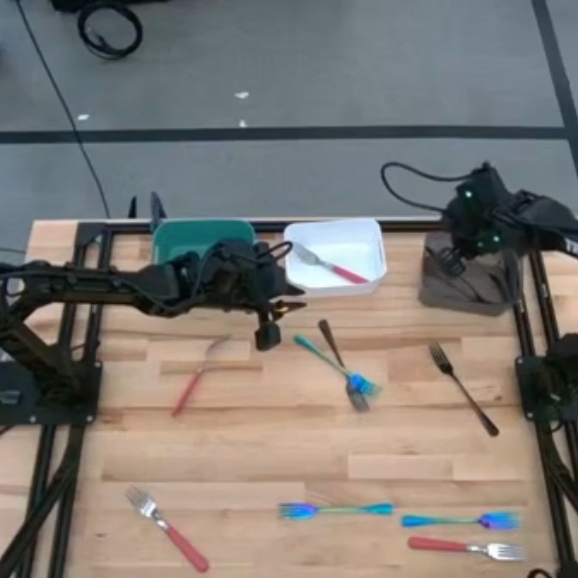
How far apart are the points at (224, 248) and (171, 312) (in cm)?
12.5
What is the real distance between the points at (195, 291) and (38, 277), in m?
0.21
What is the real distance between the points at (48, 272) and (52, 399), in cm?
32.3
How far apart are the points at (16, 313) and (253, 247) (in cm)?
38.6
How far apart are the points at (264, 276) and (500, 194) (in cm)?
38.8
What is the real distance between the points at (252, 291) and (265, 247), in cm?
9.8
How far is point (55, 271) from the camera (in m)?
0.71
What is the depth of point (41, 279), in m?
0.69
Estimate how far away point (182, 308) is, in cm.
81.5
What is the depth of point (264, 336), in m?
0.88
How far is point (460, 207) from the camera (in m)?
0.94
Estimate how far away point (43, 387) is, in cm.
89.5
